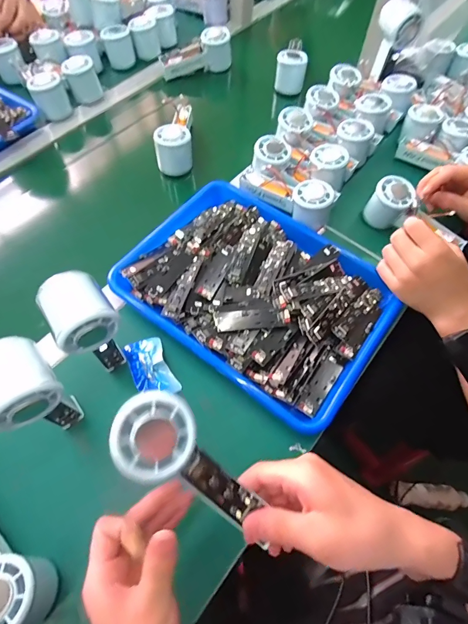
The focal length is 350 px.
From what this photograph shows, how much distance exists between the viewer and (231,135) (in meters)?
1.144

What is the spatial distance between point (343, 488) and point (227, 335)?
0.710 ft

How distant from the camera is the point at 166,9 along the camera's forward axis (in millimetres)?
751

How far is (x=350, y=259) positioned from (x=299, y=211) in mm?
107

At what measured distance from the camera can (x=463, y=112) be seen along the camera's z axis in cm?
62.4

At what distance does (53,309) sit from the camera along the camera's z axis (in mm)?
322

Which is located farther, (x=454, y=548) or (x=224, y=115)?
(x=224, y=115)

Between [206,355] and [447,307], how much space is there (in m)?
0.292

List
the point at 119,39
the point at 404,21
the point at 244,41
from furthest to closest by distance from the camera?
the point at 244,41 > the point at 119,39 > the point at 404,21

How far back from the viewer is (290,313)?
449 millimetres

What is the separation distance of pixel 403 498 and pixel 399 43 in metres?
1.089

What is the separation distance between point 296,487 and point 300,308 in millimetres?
225

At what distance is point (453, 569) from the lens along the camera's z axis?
10.33 inches

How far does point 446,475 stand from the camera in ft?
3.384

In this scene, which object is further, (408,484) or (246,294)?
(408,484)

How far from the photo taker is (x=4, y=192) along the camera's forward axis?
3.643ft

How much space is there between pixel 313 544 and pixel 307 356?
0.700ft

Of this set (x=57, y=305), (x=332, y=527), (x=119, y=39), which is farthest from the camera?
(x=119, y=39)

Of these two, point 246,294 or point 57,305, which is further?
point 246,294

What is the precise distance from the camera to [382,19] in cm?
62.0

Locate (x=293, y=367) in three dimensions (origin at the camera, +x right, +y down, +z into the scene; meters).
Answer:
(0.070, 0.066, 0.420)

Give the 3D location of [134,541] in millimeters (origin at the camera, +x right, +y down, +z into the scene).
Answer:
(-76, 174, 270)

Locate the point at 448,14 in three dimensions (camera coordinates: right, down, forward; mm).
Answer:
(396, -548, 654)
